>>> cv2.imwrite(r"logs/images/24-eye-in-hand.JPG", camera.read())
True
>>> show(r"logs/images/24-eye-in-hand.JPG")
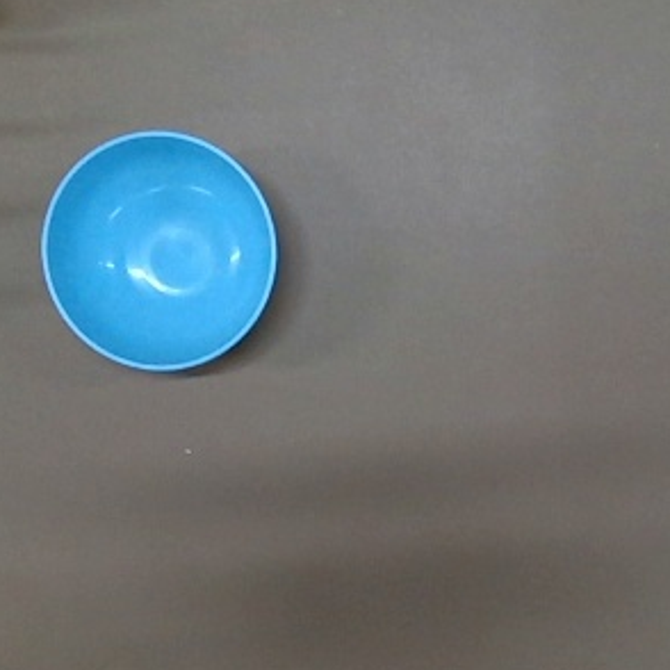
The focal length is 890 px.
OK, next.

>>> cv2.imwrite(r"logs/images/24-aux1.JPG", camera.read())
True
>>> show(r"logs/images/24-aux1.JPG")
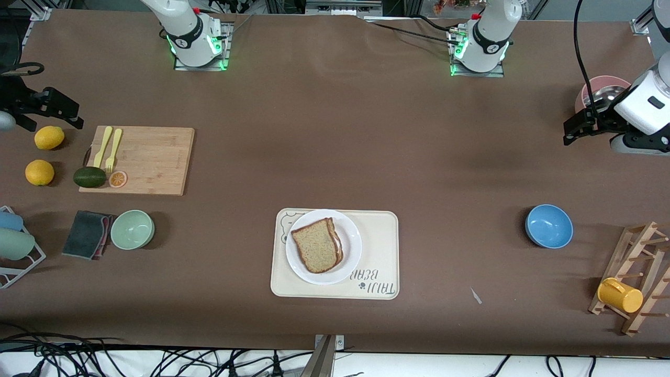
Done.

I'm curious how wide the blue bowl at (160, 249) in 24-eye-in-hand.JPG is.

0.136 m.

